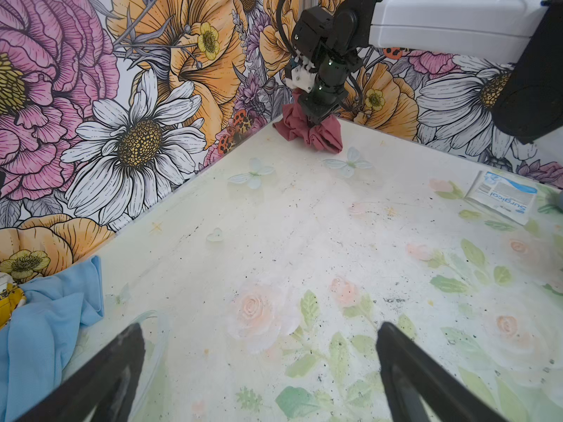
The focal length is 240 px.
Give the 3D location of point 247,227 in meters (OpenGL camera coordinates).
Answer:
(-0.073, -0.030, -0.488)

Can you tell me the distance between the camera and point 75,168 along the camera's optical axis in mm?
395

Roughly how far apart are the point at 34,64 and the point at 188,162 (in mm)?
316

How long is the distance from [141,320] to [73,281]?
0.539ft

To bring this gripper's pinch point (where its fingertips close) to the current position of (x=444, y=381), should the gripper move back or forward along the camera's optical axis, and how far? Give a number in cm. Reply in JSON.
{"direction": "back", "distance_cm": 2.5}

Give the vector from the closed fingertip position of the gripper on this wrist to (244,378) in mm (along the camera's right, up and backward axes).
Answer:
(-43, -165, -233)

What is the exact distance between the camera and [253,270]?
0.426 m

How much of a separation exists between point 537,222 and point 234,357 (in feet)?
1.913

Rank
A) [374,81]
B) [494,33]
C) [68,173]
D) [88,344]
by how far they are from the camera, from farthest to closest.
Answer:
[374,81]
[68,173]
[88,344]
[494,33]

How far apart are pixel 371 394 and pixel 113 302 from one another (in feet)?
1.365

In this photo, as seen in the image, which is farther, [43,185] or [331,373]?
[43,185]

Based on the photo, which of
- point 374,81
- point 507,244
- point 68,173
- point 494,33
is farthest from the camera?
point 374,81

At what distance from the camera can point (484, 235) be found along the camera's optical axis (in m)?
0.466

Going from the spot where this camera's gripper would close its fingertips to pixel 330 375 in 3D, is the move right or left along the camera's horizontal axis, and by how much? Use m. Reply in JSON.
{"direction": "right", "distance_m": 0.073}

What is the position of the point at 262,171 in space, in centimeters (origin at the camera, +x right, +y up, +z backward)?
(-5.0, 9.4, -59.6)

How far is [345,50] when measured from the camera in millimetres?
393

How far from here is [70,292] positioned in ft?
1.297

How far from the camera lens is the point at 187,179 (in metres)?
0.605

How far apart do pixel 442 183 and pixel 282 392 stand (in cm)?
50.6

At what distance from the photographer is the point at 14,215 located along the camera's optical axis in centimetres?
35.4

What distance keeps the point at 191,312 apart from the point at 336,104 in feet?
1.588

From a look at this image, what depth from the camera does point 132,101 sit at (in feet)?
1.390

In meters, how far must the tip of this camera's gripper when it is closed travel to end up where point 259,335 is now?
0.295

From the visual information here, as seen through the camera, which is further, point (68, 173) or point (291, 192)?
point (291, 192)

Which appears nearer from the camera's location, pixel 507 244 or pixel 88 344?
pixel 88 344

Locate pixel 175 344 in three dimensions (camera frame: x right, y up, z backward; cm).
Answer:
(-16.2, -18.8, -35.2)

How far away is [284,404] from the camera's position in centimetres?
31.2
